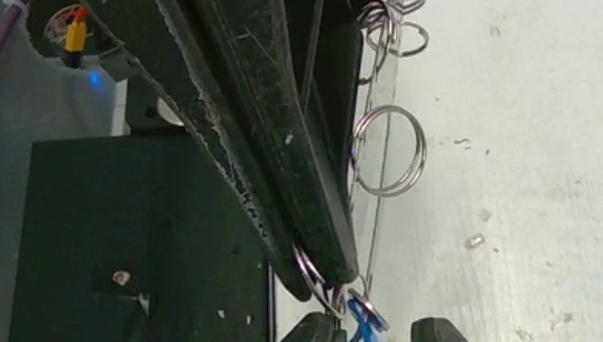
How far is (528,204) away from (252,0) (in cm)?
26.7

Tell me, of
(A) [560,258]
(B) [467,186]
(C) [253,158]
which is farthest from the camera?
(B) [467,186]

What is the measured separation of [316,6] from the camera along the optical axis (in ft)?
0.53

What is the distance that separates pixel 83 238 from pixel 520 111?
0.26 m

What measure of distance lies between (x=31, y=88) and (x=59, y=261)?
11.8cm

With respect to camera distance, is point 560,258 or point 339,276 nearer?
point 339,276

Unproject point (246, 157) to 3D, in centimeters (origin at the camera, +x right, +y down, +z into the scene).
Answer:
(-1.1, -0.2, 13.8)

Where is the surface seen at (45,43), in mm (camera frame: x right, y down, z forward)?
(-155, -76, 443)

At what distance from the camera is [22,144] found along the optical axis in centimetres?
41.2

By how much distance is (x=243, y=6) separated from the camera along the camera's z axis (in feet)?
0.44

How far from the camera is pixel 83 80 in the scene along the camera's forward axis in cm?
43.0

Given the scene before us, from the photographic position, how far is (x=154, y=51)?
0.14m

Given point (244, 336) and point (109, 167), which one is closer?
point (244, 336)

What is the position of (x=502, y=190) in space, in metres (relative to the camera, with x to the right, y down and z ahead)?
(0.113, 0.011, 0.364)

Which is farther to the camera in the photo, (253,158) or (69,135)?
(69,135)

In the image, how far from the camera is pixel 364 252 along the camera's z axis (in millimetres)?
356

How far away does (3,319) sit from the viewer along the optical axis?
361 millimetres

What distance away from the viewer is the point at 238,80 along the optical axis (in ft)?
0.45

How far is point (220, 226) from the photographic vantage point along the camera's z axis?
372 millimetres

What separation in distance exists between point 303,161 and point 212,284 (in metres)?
0.24

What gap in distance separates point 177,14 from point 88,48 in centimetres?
31.6

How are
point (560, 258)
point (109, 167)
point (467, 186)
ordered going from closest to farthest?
1. point (560, 258)
2. point (467, 186)
3. point (109, 167)

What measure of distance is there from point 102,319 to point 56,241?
0.177ft
